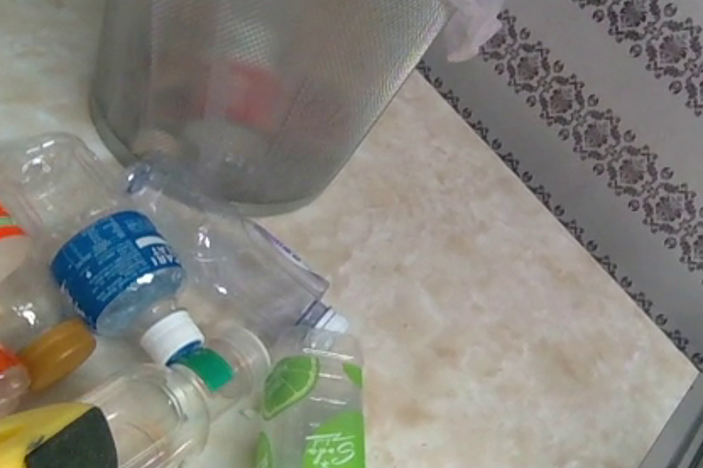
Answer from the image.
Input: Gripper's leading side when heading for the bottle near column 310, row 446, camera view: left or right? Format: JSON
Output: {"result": "left"}
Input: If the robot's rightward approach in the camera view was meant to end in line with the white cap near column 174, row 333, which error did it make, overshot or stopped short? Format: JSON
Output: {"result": "overshot"}
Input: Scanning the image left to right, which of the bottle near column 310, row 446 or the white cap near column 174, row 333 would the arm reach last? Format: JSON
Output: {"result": "the bottle"}
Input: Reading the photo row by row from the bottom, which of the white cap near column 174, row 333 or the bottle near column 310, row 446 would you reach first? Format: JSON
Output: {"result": "the bottle"}
